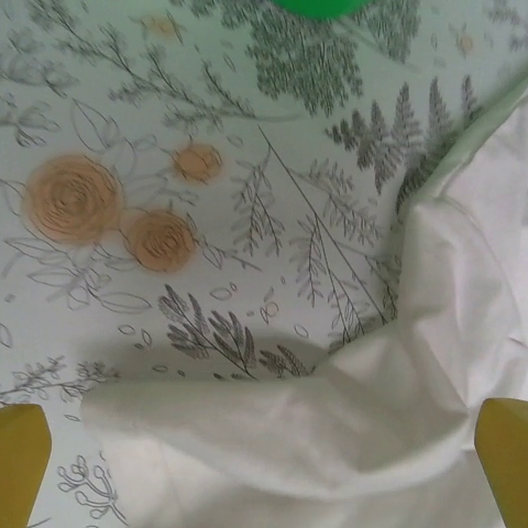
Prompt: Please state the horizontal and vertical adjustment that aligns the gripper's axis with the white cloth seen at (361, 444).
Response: 41 millimeters to the right; 67 millimeters down

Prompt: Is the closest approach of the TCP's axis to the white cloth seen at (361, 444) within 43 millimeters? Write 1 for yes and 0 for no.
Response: 0

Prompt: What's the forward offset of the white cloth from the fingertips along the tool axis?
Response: around 53 millimeters

